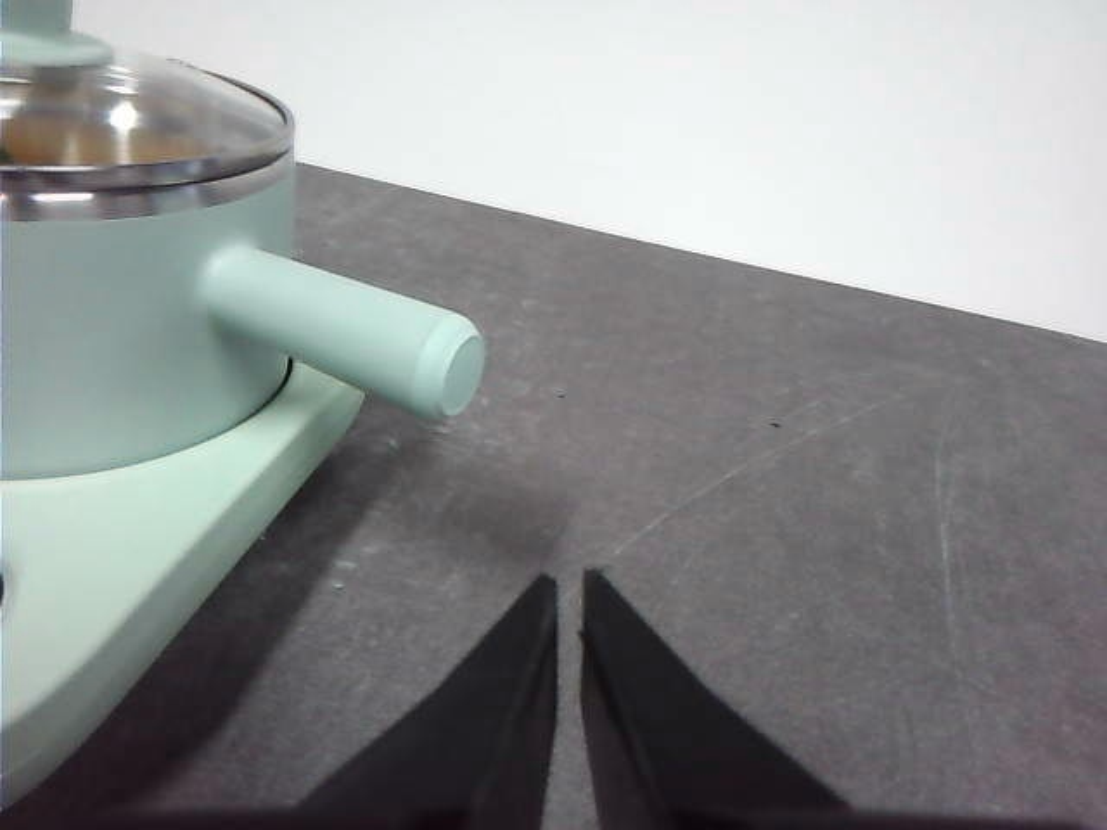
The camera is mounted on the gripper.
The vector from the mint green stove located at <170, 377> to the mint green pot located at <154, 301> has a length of 3 centimetres.
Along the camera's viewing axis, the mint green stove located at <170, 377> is 24 centimetres out.
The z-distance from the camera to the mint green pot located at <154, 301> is 22 centimetres.
